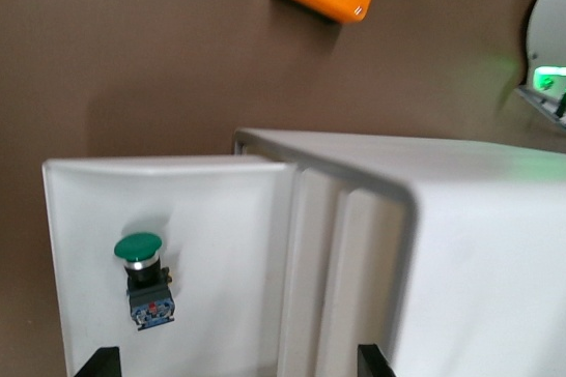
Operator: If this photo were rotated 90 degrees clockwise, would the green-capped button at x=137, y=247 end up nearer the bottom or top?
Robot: top
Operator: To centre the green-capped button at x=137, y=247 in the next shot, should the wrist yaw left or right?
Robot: left
